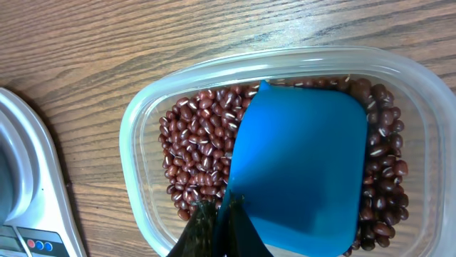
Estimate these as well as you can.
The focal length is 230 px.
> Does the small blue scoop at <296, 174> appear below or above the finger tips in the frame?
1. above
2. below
1
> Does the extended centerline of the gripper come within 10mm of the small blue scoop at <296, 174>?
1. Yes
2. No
2
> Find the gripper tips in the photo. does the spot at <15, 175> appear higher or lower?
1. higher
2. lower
1
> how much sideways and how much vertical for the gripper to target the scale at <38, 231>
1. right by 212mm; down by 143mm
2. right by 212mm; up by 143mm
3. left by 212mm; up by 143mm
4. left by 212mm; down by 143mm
4
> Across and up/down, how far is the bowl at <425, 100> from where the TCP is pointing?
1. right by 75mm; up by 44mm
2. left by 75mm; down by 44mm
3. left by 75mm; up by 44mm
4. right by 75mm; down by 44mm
1
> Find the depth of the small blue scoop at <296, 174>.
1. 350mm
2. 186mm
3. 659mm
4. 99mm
4
